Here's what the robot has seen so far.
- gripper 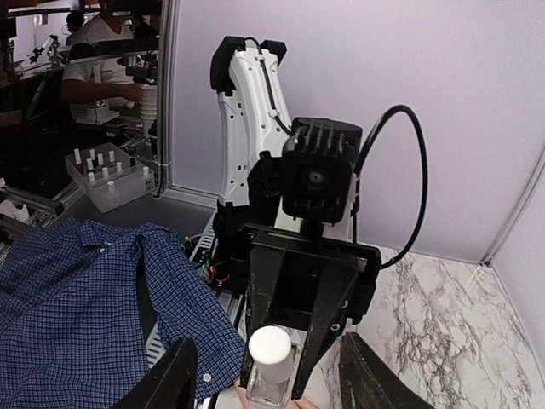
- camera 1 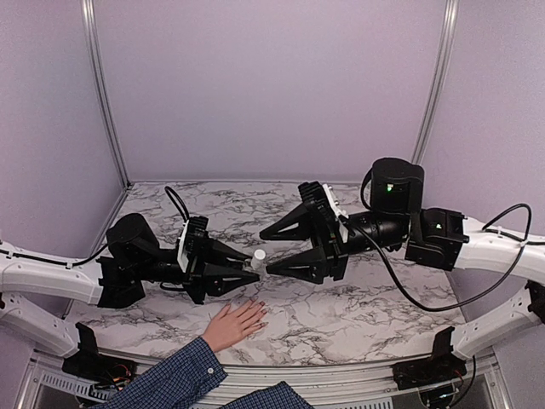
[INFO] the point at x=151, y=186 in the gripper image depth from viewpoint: 76.0 centimetres
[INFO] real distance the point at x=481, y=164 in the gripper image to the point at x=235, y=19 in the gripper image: 71.3 centimetres
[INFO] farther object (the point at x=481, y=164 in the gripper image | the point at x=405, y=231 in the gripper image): the point at x=405, y=231 in the gripper image
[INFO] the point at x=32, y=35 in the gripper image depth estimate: 222.4 centimetres
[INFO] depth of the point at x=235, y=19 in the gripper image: 56.6 centimetres
